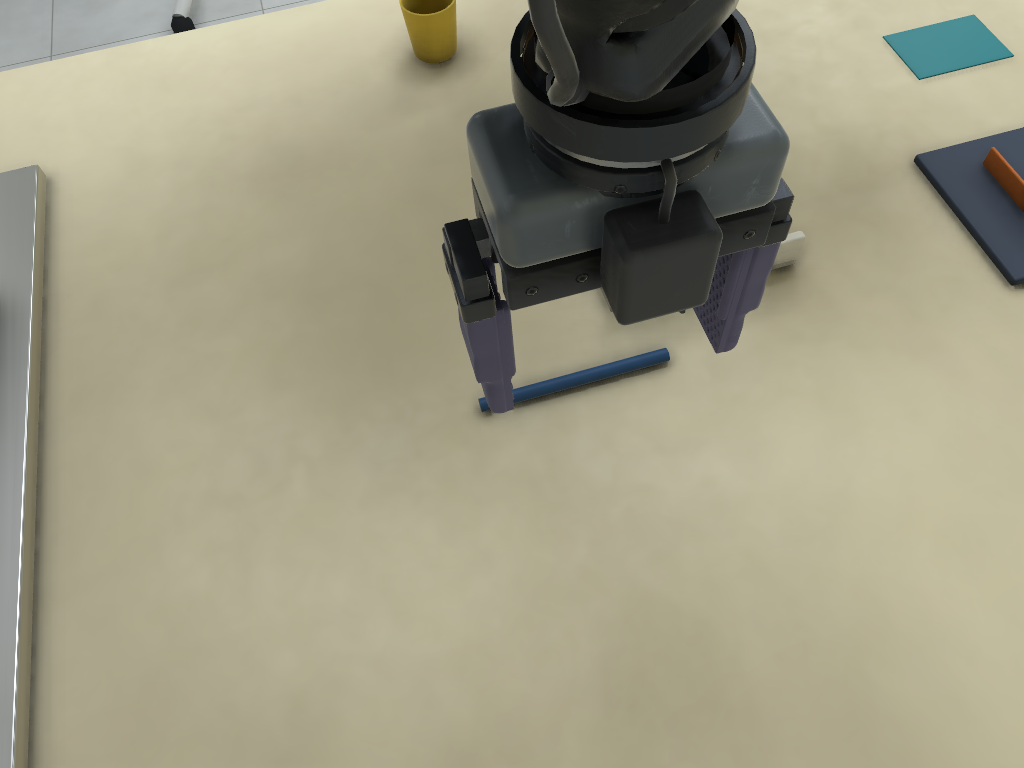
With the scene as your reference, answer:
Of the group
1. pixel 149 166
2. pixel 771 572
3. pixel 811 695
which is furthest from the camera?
pixel 149 166

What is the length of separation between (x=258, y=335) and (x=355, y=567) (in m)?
0.206

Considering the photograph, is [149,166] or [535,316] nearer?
[535,316]

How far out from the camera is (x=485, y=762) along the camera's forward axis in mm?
453

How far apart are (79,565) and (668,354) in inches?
16.61

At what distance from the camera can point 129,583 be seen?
519 mm

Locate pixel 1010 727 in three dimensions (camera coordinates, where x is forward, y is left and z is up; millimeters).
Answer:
(448, -277, -191)

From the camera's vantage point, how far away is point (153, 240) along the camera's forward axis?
67.3 cm

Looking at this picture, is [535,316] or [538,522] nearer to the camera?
[538,522]

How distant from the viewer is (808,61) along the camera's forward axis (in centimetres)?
74.4

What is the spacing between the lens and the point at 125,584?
0.519 meters

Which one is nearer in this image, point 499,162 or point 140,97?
point 499,162

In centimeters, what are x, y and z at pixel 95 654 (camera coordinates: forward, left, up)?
(49.6, 25.7, -16.7)

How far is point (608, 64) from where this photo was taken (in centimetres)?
19.9

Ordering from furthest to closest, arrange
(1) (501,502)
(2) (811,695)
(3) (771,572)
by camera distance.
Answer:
(1) (501,502), (3) (771,572), (2) (811,695)

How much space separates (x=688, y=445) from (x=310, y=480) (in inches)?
10.19

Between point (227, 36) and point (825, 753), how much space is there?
2.651 ft

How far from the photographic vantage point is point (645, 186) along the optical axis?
0.234 meters

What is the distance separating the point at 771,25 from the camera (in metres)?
0.774

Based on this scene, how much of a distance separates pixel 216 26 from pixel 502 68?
0.305m

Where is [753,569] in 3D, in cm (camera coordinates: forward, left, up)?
(50.1, -15.0, -11.6)

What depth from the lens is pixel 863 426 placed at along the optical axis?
0.548 metres

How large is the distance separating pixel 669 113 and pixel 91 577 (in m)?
0.480
